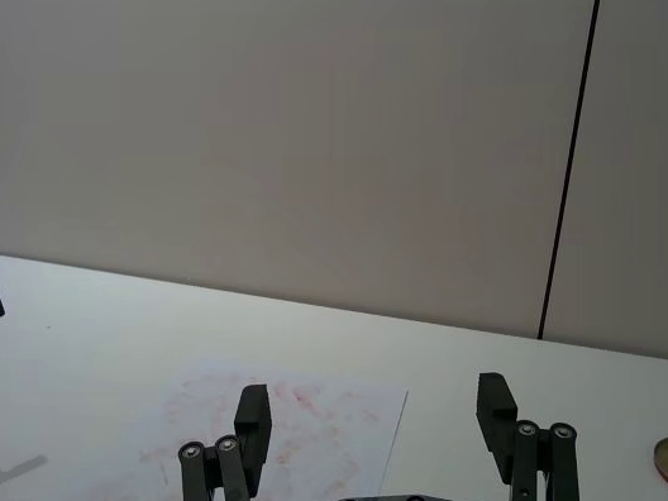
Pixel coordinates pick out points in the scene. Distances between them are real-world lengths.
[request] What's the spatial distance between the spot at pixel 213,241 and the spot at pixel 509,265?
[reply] 13.0 inches.
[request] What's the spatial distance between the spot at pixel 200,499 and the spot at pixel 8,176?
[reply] 25.9 inches.
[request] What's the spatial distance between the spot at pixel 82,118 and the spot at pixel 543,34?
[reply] 19.1 inches.
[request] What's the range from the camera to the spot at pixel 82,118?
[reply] 22.6 inches.
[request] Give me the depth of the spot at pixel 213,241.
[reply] 23.0 inches.
